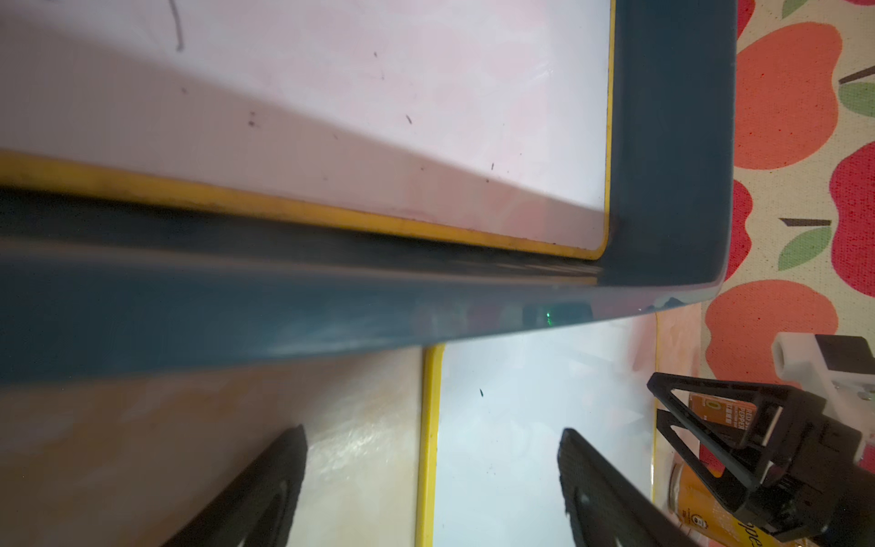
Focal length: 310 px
- How far should the end effector advance along its axis to be level with the yellow strip at pixel (433,356)? No need to be exact. Reply in plain English.
- About 3 centimetres, forward only.
